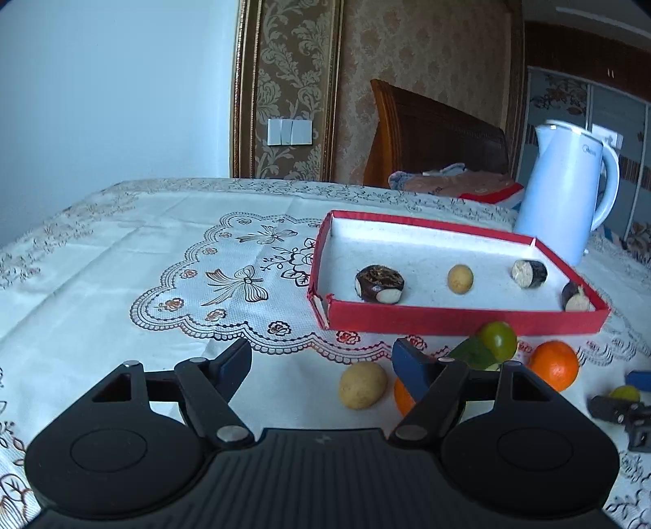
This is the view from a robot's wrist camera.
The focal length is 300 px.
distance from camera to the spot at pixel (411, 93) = 125.5 centimetres.
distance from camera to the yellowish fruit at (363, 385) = 16.3 centimetres.
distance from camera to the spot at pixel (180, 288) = 26.4 centimetres.
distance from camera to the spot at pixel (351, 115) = 113.6 centimetres.
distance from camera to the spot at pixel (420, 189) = 110.9 centimetres.
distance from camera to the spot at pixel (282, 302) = 25.9 centimetres.
